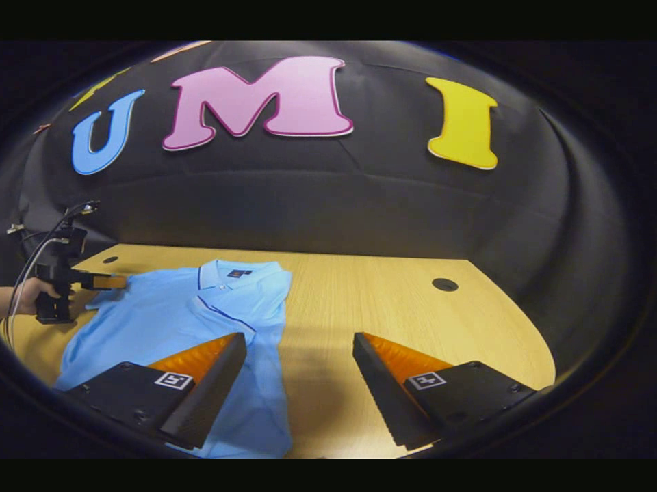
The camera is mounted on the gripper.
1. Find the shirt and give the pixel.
(161,318)
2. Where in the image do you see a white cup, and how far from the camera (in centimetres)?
can't see any white cup
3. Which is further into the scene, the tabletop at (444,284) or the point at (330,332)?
tabletop at (444,284)
